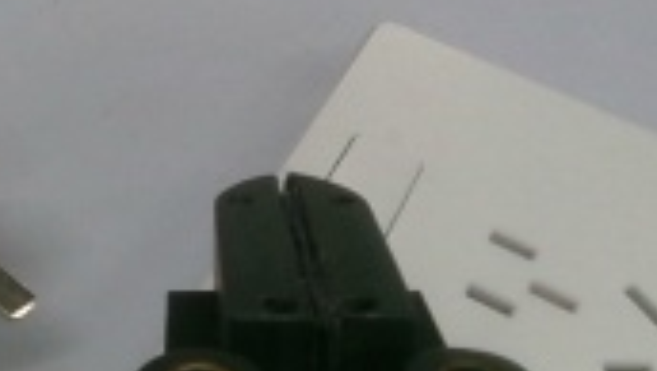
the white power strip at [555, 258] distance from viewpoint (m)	0.148
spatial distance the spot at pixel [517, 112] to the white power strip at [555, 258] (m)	0.033
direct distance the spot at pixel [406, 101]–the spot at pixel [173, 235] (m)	0.053
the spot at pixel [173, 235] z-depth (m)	0.166
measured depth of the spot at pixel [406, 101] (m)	0.165
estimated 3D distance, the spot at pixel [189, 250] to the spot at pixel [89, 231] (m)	0.020
